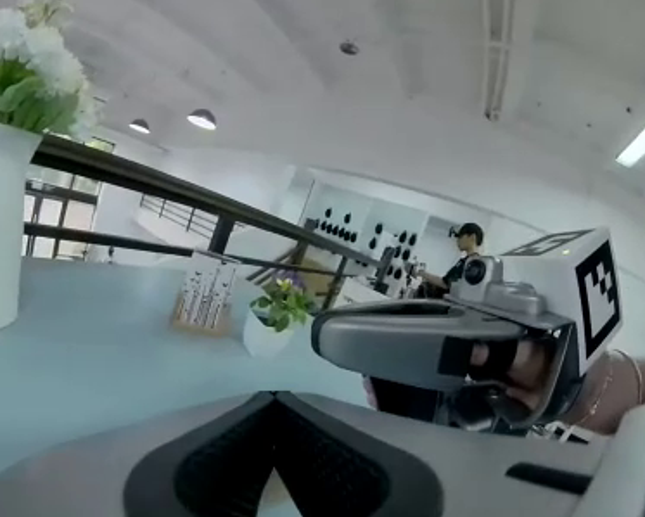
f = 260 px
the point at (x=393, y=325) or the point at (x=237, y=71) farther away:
the point at (x=237, y=71)
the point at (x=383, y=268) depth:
11.0 ft
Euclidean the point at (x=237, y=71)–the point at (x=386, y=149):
8.9 ft
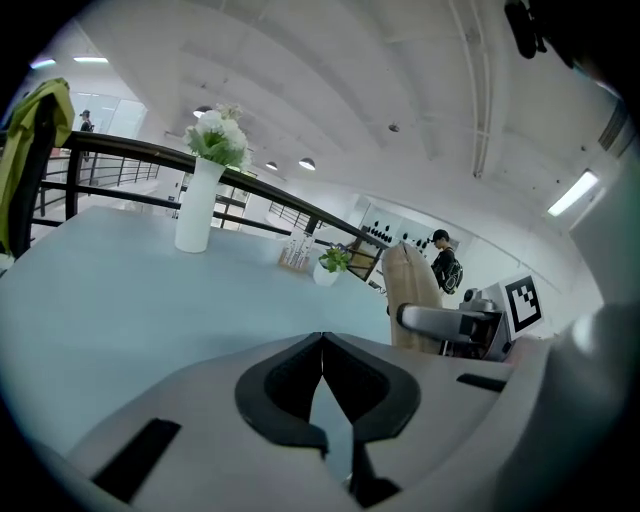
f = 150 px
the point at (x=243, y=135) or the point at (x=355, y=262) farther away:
the point at (x=355, y=262)
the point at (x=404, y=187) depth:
10.7 ft
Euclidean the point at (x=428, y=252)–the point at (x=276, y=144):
19.4 ft
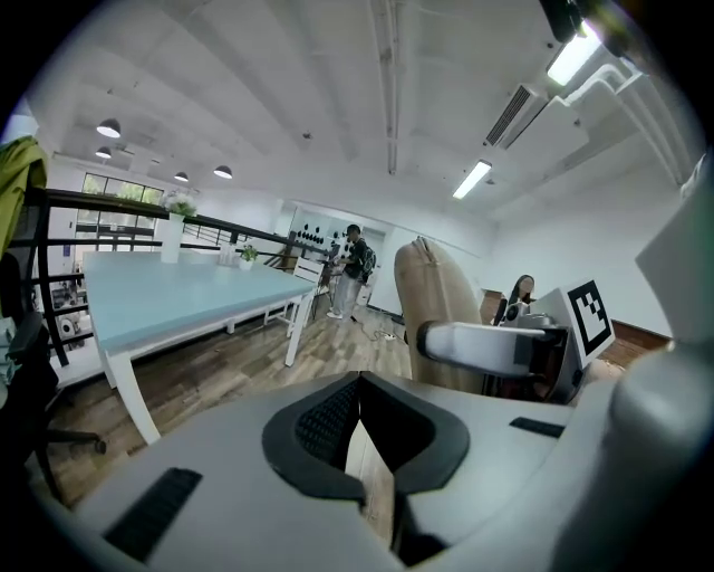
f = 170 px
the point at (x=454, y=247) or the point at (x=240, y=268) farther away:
the point at (x=454, y=247)
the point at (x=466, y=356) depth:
0.3 ft
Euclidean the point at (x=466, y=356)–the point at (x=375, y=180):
14.9 ft
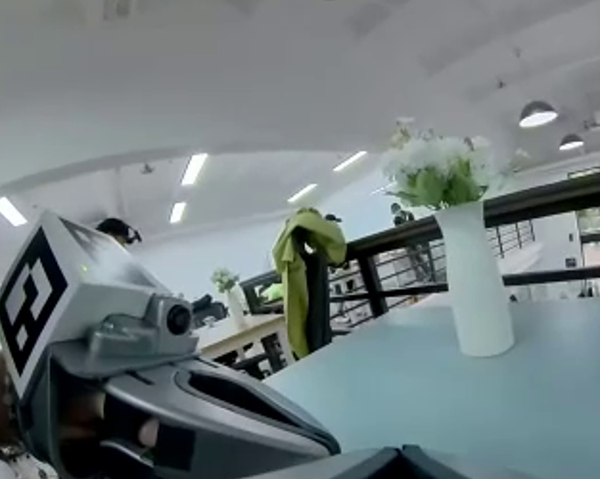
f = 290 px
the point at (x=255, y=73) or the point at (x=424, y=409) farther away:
the point at (x=255, y=73)
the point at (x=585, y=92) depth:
9.1 ft
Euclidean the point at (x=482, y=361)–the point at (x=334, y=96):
10.7 ft
